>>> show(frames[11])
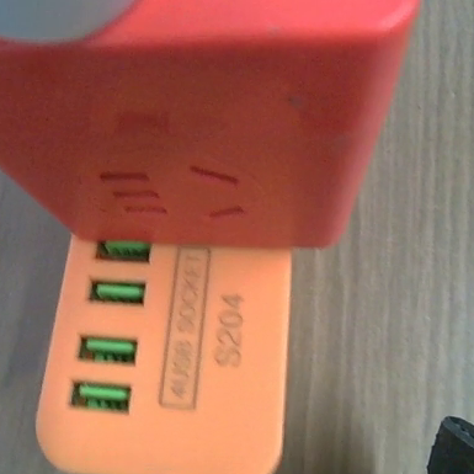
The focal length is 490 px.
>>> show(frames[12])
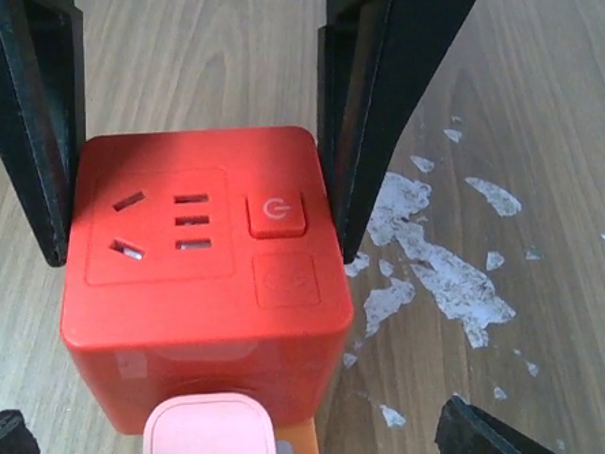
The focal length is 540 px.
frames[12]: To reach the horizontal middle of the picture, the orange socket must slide right.
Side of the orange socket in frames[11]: left.
